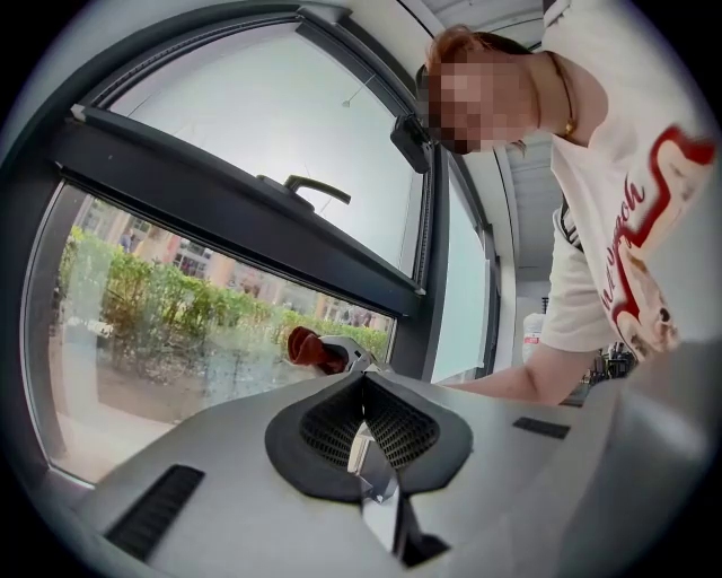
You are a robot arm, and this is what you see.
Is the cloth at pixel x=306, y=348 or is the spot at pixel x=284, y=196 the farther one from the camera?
cloth at pixel x=306, y=348
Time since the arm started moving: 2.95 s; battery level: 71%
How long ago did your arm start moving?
Your arm started moving 2.95 s ago.
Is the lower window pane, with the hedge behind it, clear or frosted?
Clear
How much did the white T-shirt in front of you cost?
Can't tell from the photo
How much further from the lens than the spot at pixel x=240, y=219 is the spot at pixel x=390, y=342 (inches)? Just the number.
12.4
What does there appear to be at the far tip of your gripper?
Something red-brown, like cloth
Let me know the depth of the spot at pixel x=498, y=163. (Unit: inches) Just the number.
49.2
